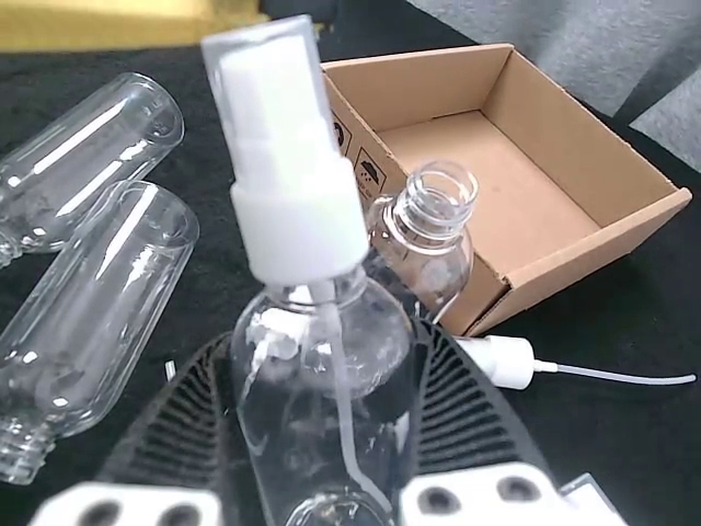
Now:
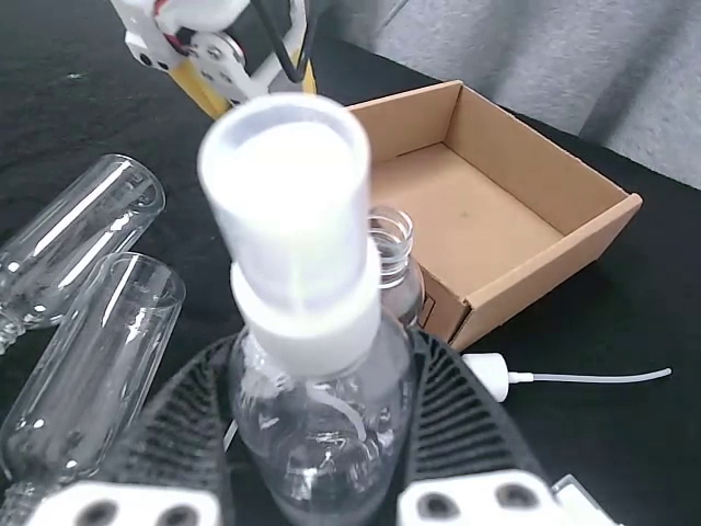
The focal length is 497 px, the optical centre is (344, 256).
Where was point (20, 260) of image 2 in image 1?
[21, 175]
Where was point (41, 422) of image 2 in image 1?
[32, 355]
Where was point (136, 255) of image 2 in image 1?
[150, 185]
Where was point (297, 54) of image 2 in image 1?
out of view
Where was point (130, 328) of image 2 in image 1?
[135, 265]
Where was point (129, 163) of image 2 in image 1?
[149, 86]
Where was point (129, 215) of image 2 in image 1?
[143, 144]
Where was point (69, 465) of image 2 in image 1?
[59, 403]
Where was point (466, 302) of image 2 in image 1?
[505, 280]
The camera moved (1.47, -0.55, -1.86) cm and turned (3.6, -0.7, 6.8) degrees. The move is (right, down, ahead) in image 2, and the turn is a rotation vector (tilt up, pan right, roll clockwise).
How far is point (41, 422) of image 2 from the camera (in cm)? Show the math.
Same point in image 1: (32, 355)
Lens distortion: small
Corrected for the turn = (32, 355) rotated by (-3.6, 0.7, -6.8) degrees = (51, 423)
Parallax in x = 51 - 41 = 10 px
Pixels from centre = 51 - 344 = -293 px
Depth = (focal length * move right - pixels from centre * move ahead) / parallax = (497 * 1.47 - (-293) * (-1.86)) / 10 = (730.59 - 544.98) / 10 = 185.61 / 10 = 18.6 cm
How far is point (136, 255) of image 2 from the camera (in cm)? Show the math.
Same point in image 1: (150, 185)
Lens distortion: small
Corrected for the turn = (150, 185) rotated by (-3.6, 0.7, -6.8) degrees = (153, 240)
Parallax in x = 153 - 136 = 17 px
Pixels from centre = 153 - 344 = -191 px
Depth = (focal length * move right - pixels from centre * move ahead) / parallax = (497 * 1.47 - (-191) * (-1.86)) / 17 = (730.59 - 355.26) / 17 = 375.33 / 17 = 22.1 cm
